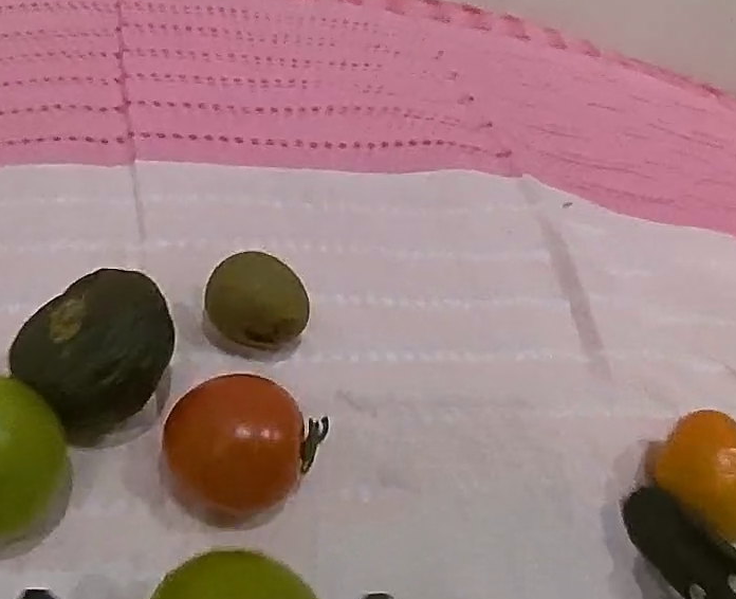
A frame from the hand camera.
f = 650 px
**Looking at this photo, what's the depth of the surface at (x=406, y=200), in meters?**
about 0.23 meters

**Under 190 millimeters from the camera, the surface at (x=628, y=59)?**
no

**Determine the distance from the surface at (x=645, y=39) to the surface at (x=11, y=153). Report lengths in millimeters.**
about 394 millimeters

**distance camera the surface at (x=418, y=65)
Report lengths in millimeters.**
about 290 millimeters

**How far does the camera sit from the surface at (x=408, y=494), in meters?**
about 0.16 meters

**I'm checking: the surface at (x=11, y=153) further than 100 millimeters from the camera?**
yes

